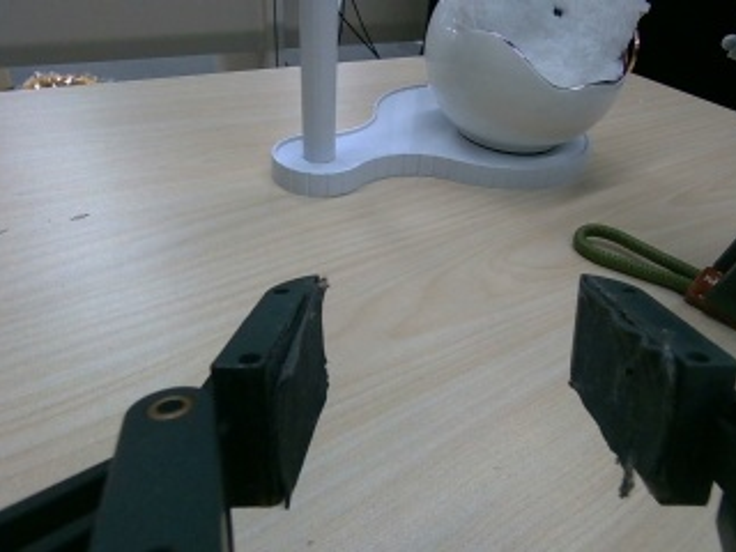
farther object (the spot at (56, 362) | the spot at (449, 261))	The spot at (449, 261).
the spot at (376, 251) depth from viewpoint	26.3 centimeters.
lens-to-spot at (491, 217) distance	29.9 centimeters.
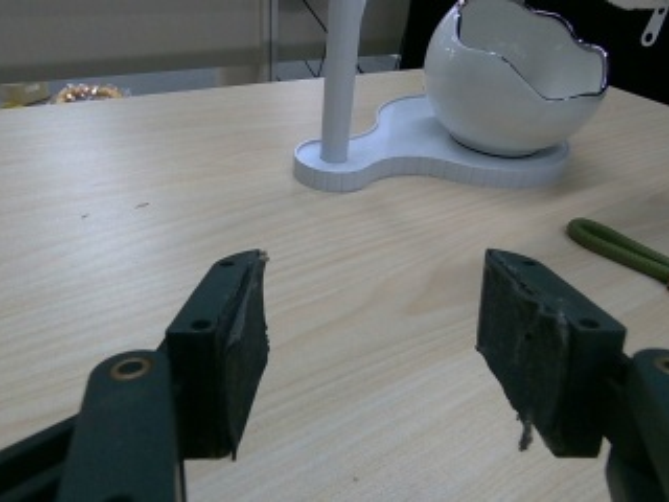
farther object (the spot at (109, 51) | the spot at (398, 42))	The spot at (398, 42).
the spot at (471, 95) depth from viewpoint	31.7 centimeters.
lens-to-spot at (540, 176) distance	34.9 centimeters.
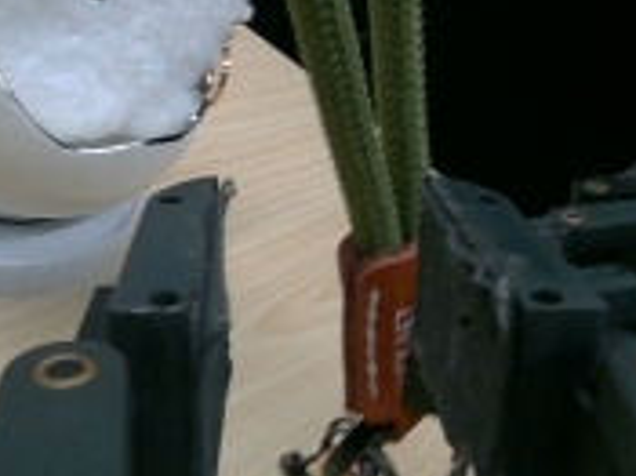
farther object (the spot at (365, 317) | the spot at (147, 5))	The spot at (147, 5).
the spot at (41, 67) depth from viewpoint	26.0 centimeters.
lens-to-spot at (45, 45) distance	25.9 centimeters.
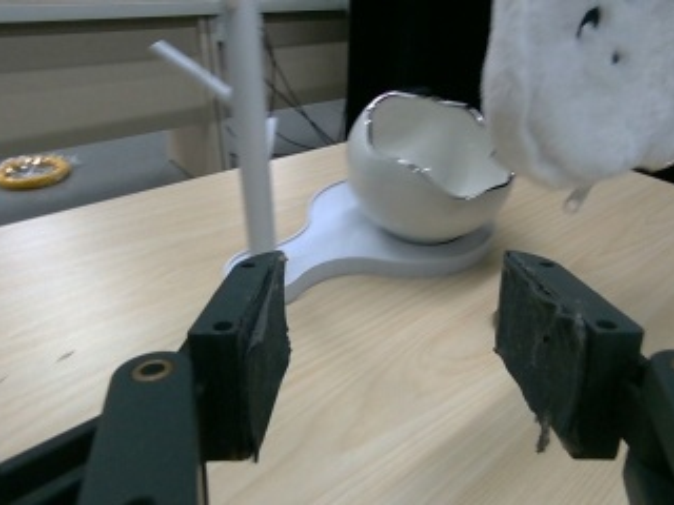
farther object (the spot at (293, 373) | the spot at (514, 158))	The spot at (293, 373).
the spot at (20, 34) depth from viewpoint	128.8 centimeters.
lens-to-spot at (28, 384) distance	26.4 centimeters.
